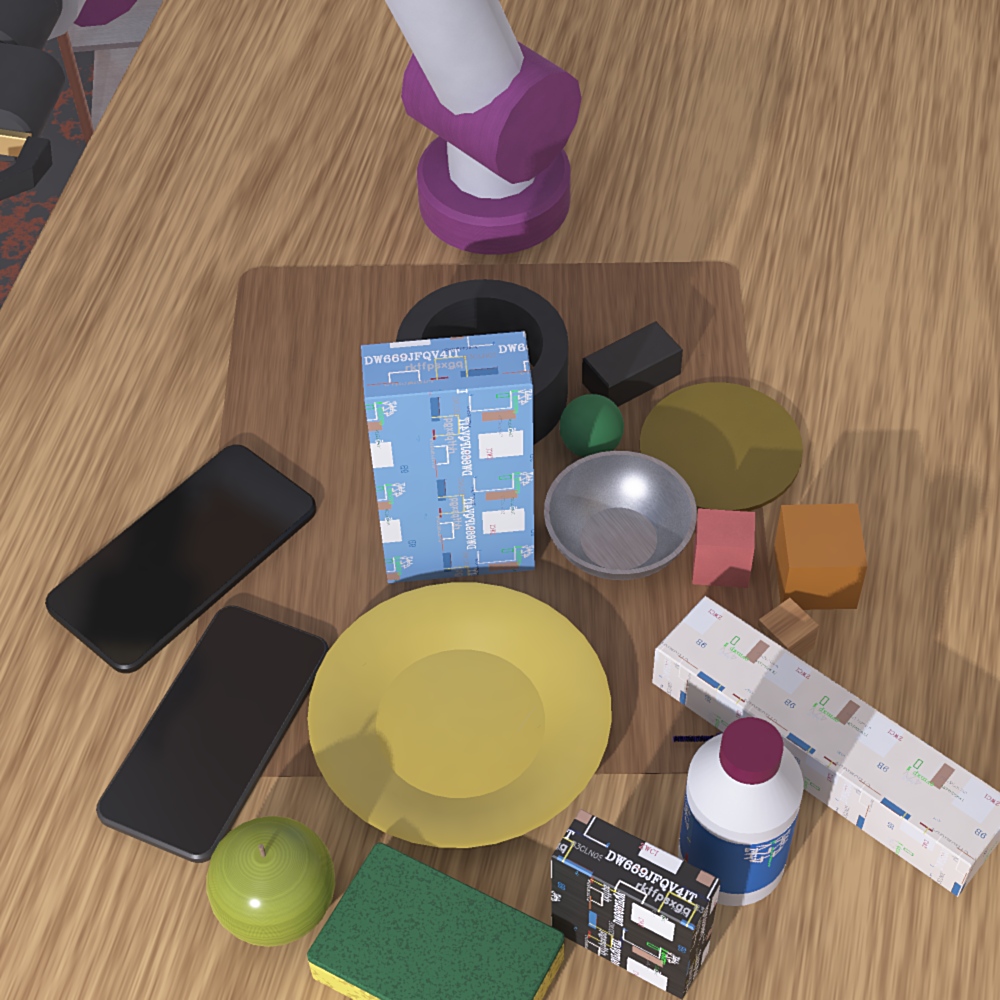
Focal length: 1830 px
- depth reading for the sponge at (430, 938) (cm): 92
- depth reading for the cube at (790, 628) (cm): 103
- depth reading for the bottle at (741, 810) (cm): 89
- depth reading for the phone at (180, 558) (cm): 109
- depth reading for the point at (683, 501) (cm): 108
